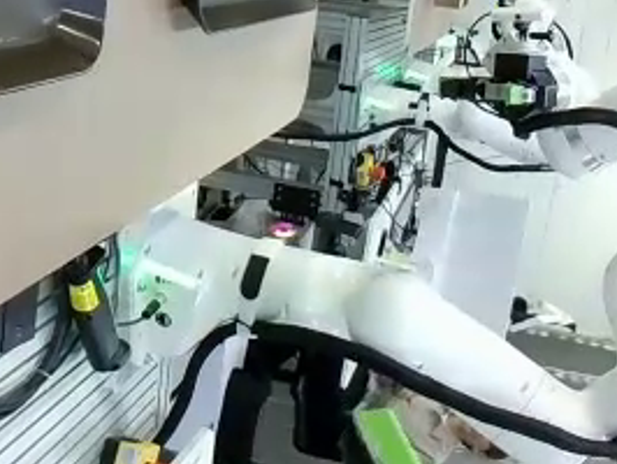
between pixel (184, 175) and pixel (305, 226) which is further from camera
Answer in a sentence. Ranking pixel (184, 175) and pixel (305, 226) by depth, the farther comes out as pixel (305, 226).
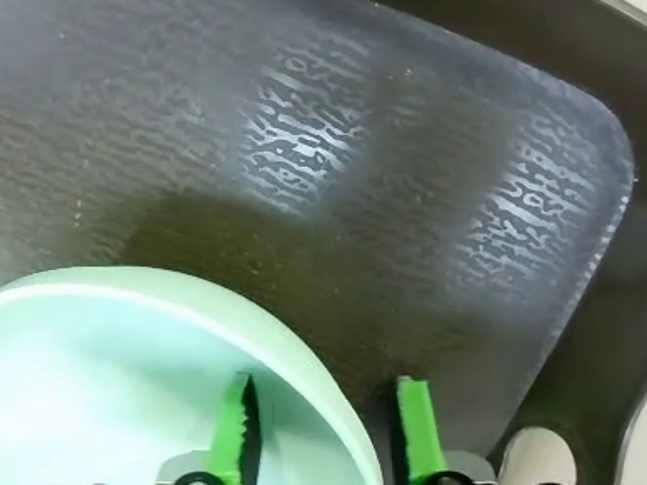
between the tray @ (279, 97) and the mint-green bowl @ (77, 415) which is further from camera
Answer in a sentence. Ranking the tray @ (279, 97) and the mint-green bowl @ (77, 415) by depth, the farther comes out as the mint-green bowl.
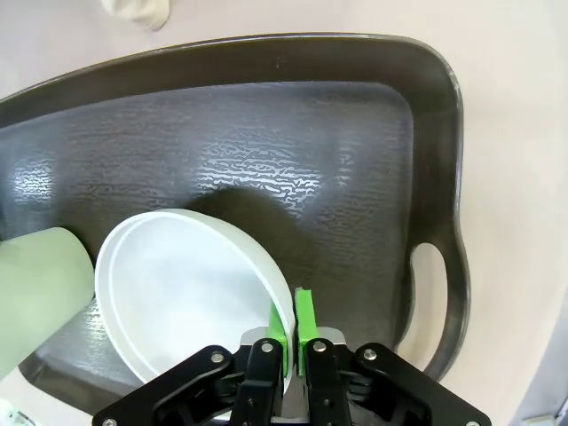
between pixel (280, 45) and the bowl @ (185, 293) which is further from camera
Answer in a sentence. Ranking pixel (280, 45) and the bowl @ (185, 293) by depth, the farther comes out as the bowl @ (185, 293).
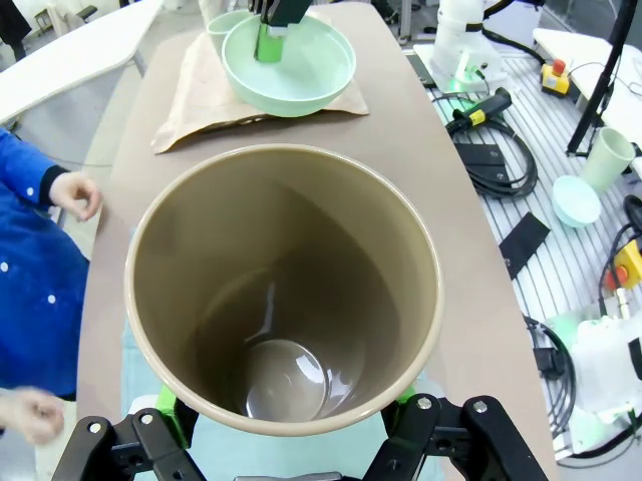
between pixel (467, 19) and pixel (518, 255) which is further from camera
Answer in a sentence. Ranking pixel (467, 19) and pixel (518, 255) by depth, the farther comes out as pixel (467, 19).
